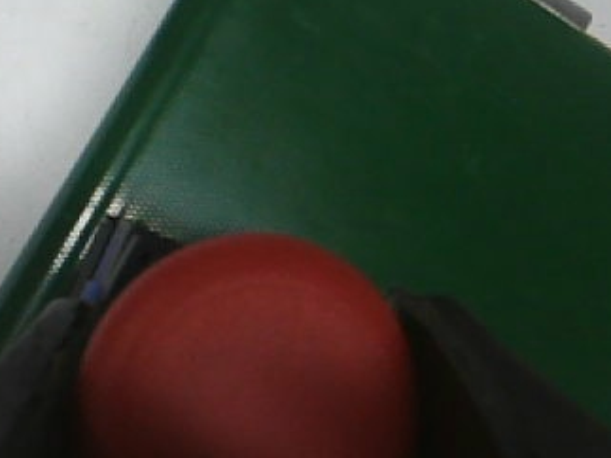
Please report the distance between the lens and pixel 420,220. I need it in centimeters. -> 19.5 cm
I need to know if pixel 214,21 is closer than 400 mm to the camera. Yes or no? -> yes
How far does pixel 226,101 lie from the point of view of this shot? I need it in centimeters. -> 18.3 cm
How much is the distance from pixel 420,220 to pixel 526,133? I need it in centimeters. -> 3.1 cm
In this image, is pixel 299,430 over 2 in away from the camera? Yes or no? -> yes
